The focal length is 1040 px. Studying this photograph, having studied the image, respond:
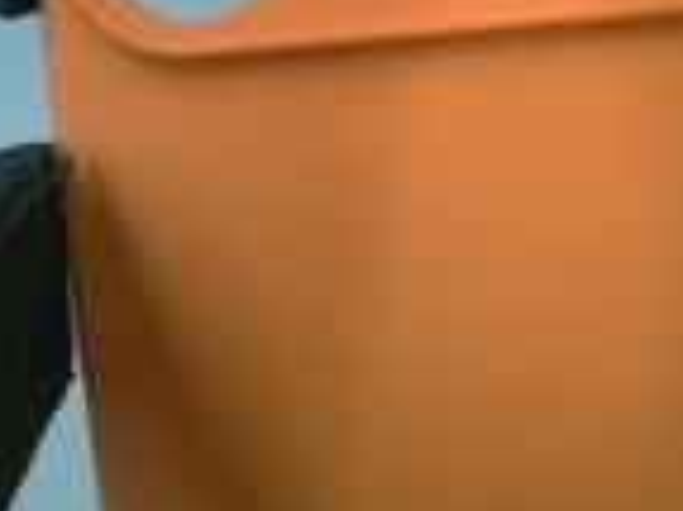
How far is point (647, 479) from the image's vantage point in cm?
8.8

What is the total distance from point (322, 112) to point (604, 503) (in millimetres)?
40

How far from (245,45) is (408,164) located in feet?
0.064

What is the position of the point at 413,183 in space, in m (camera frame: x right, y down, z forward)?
(0.006, -0.007, 0.094)

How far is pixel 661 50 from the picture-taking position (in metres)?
0.088

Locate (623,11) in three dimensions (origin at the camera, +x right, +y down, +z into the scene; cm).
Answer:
(2.4, -2.1, 8.6)

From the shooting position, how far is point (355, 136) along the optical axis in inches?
3.54

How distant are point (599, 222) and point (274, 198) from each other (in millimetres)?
29

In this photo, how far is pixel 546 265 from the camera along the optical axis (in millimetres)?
91

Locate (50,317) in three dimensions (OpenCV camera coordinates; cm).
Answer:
(-2.5, 0.5, 8.9)

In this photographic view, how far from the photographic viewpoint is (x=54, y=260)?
8.9cm

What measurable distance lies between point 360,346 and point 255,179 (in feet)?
0.055

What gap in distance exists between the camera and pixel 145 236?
0.300 ft

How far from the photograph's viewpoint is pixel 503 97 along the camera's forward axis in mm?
91

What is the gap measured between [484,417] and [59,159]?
43 mm

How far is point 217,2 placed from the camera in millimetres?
232

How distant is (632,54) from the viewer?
89mm
